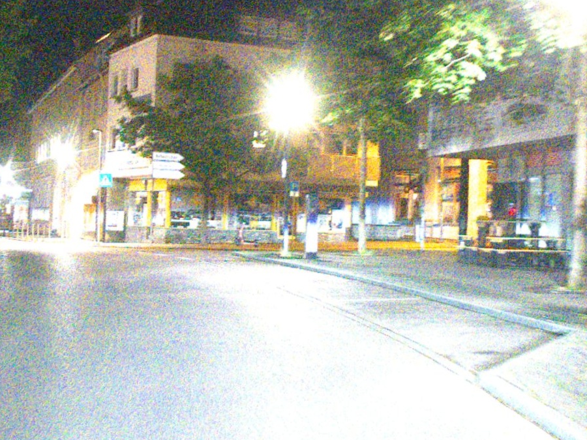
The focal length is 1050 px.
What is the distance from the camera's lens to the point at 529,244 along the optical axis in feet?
97.9

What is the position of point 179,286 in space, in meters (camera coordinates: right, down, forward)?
(-2.23, 1.24, 20.77)

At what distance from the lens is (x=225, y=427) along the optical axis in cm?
741

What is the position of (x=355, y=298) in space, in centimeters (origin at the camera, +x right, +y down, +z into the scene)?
(107, 131, 1826)

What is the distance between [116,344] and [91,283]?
31.0ft

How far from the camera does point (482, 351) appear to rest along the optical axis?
1163 cm

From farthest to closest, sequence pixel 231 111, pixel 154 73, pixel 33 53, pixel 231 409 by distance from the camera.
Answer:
1. pixel 154 73
2. pixel 231 111
3. pixel 33 53
4. pixel 231 409

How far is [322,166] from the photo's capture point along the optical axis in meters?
53.5

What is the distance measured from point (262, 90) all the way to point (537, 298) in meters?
33.9

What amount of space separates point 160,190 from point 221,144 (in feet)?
26.3

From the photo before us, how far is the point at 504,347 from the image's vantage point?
11754 millimetres

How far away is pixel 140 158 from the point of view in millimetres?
53016

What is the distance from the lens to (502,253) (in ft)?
85.8

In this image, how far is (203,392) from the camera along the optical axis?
8.94 meters

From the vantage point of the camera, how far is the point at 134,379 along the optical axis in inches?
374

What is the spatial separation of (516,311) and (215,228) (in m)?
39.6

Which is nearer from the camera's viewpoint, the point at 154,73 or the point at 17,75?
the point at 17,75

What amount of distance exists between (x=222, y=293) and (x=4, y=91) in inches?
454

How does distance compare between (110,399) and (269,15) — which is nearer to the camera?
(110,399)

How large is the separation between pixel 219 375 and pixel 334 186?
45.8 meters

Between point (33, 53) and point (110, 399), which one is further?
point (33, 53)

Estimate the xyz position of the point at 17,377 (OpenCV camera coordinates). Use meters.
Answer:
(-2.51, 1.37, 9.73)

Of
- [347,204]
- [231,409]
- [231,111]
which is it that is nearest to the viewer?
[231,409]
